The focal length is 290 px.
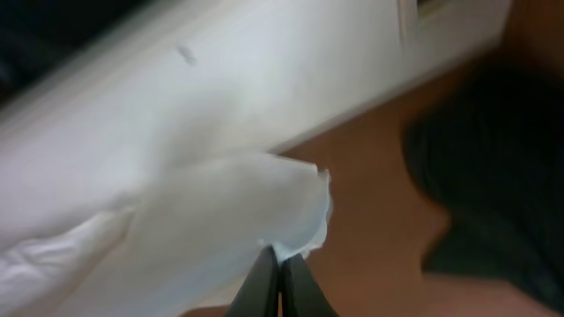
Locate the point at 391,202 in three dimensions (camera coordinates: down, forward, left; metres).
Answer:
(0.089, 0.570, -0.224)

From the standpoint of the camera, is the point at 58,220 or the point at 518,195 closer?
the point at 518,195

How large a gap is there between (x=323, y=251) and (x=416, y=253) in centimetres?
17.0

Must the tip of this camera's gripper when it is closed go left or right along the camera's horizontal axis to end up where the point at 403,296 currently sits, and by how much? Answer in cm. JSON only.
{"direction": "right", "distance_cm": 21.2}

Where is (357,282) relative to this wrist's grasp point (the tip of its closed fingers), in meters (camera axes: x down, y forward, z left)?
(0.195, 0.429, -0.143)

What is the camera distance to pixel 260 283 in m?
0.07

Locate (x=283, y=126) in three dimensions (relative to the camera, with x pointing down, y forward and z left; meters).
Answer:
(-0.070, 0.640, -0.009)

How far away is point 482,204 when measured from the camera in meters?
0.50

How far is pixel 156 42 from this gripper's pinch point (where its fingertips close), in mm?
427

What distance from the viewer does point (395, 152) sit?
0.62 m

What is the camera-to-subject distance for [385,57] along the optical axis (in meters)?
0.56

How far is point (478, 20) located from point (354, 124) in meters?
0.31

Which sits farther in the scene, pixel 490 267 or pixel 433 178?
pixel 433 178

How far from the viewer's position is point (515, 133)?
0.53m

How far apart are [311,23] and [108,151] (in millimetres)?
454

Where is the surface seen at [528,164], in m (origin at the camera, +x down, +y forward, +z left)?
(0.012, 0.500, -0.439)

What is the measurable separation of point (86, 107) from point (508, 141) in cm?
75.6

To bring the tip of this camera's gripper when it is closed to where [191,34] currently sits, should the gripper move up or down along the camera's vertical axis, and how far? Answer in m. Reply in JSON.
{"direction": "up", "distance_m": 0.219}

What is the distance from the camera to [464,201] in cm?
50.9

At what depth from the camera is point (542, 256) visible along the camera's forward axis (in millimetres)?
430

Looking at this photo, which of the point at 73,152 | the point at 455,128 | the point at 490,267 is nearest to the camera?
the point at 490,267

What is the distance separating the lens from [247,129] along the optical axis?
61.9 centimetres

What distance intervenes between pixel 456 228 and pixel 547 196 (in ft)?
0.48

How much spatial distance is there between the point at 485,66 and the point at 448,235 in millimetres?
391

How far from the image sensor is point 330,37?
1.620 feet

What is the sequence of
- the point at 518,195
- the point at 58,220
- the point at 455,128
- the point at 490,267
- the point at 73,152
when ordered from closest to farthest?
1. the point at 490,267
2. the point at 518,195
3. the point at 73,152
4. the point at 455,128
5. the point at 58,220

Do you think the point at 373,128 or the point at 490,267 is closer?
the point at 490,267
